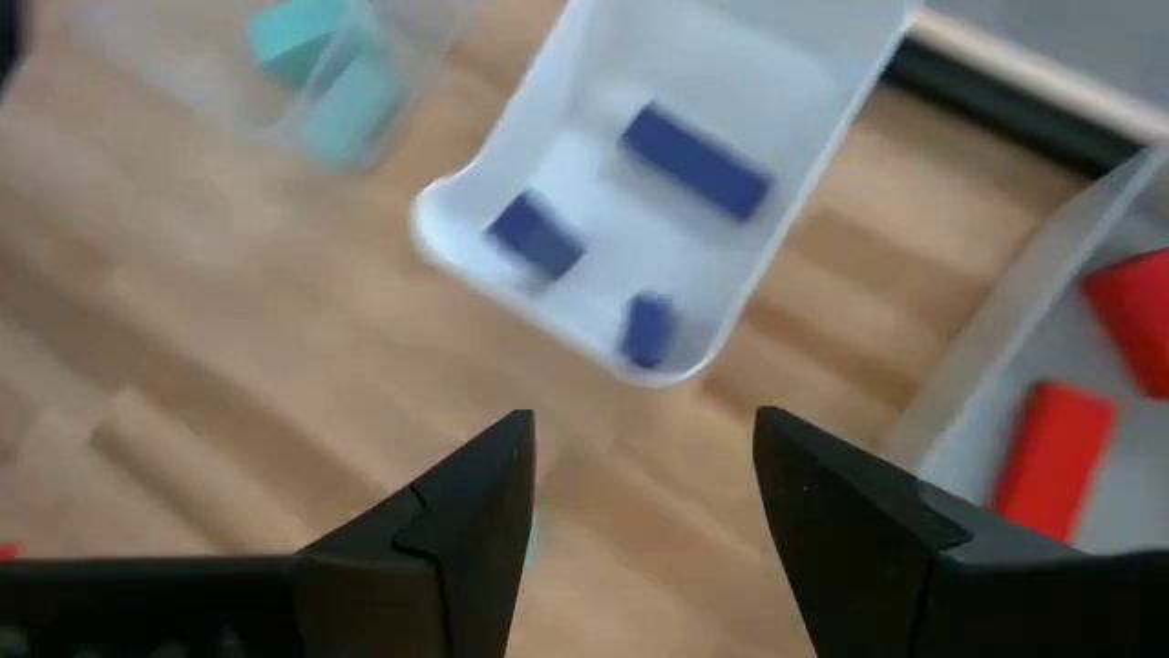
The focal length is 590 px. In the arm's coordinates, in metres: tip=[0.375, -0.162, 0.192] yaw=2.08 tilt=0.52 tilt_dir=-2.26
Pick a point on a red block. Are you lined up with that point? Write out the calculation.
Red block: at (1069, 417)
Spot straight below the gripper: (696, 414)
Gap right in the picture ≈ 0.162 m
Gap up in the picture ≈ -0.001 m
Picture right, in the arm's axes = (cos(yaw), sin(yaw)) = (cos(2.08), sin(2.08)) = (-0.487, 0.873)
Picture up, in the arm's axes = (-sin(yaw), cos(yaw)) = (-0.873, -0.487)
Move = gap right × picture right + gap up × picture up = 0.162 × (-0.487, 0.873) + (-0.001) × (-0.873, -0.487) = (-0.078, 0.142) m
Goal = tip + move = (0.375, -0.162) + (-0.078, 0.142) = (0.297, -0.020) m
Distance to move = √((-0.078)² + 0.142²) = 0.162 m
Lined up (within 0.02 m)? 0.162 ≥ 0.02, so no
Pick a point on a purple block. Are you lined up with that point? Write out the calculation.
Purple block: at (525, 229)
Spot straight below the gripper: (696, 414)
Gap right in the picture ≈ -0.064 m
Gap up in the picture ≈ 0.076 m
Picture right, in the arm's axes = (cos(yaw), sin(yaw)) = (cos(2.08), sin(2.08)) = (-0.487, 0.873)
Picture up, in the arm's axes = (-sin(yaw), cos(yaw)) = (-0.873, -0.487)
Move = gap right × picture right + gap up × picture up = -0.064 × (-0.487, 0.873) + 0.076 × (-0.873, -0.487) = (-0.035, -0.093) m
Goal = tip + move = (0.375, -0.162) + (-0.035, -0.093) = (0.340, -0.255) m
Distance to move = √((-0.035)² + (-0.093)²) = 0.099 m
Lined up (within 0.02 m)? 0.099 ≥ 0.02, so no
